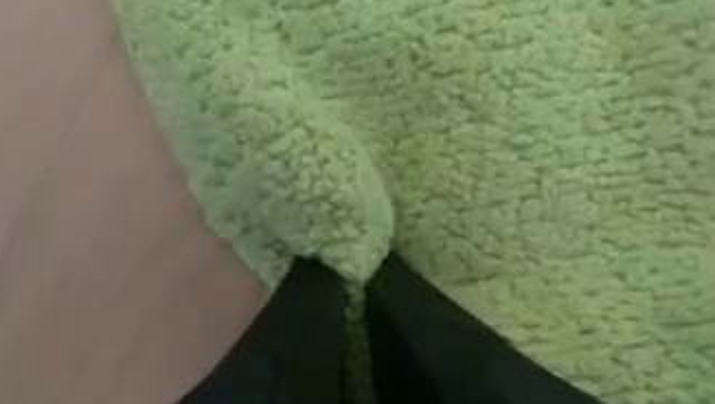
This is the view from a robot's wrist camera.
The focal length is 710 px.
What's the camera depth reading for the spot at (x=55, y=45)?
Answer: Maybe 10.2cm.
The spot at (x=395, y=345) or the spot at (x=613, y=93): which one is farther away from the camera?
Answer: Farther: the spot at (x=613, y=93)
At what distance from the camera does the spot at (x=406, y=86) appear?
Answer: About 10.7cm.
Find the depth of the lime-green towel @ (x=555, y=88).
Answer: Roughly 10.9cm from the viewpoint.
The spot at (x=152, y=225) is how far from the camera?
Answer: It's 10.2cm away.
